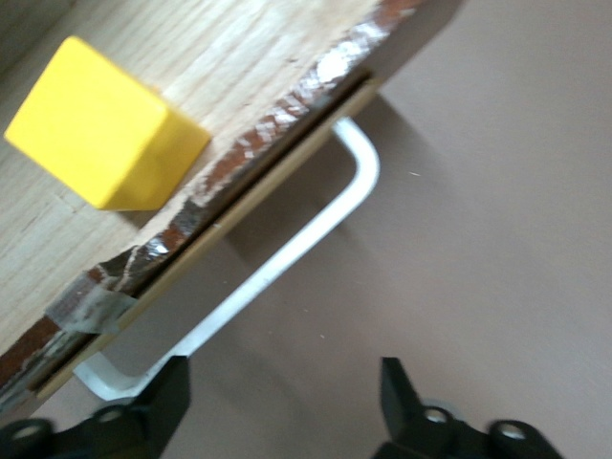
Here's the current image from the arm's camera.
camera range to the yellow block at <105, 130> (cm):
14.2
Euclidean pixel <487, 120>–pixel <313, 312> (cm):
20.6
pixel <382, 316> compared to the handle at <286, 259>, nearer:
handle at <286, 259>
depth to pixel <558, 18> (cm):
28.0
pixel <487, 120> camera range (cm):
28.9
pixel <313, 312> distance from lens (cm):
30.9
